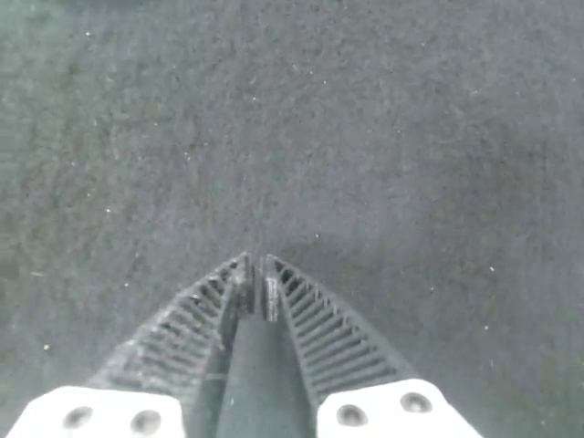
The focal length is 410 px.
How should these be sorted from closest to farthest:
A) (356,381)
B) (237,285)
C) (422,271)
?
(356,381) < (237,285) < (422,271)

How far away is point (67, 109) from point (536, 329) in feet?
0.625

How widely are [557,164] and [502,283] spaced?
0.055 meters

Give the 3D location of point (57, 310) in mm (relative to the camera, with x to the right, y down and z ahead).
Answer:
(-73, 30, 132)

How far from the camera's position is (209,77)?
0.514ft

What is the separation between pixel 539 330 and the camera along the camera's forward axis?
0.517ft

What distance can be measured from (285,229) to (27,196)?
0.087 meters

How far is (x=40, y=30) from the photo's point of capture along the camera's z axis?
0.499 feet

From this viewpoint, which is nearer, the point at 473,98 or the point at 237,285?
the point at 237,285

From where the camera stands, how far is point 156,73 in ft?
0.506

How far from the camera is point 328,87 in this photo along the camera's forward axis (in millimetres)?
162

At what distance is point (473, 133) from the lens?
16.7 cm

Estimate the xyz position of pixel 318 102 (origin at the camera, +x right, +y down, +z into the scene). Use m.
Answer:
(0.013, -0.044, 0.160)

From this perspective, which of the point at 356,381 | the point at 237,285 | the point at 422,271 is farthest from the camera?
the point at 422,271

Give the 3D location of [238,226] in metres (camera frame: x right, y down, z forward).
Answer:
(-0.016, 0.004, 0.143)

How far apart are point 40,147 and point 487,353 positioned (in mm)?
176

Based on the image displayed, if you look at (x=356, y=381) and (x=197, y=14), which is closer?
(x=356, y=381)

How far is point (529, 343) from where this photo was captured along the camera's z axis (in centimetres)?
15.6

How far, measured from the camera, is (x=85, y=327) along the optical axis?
13.2cm

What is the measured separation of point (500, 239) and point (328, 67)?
95 mm

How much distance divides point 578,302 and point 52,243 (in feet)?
0.634

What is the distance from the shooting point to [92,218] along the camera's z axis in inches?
5.35
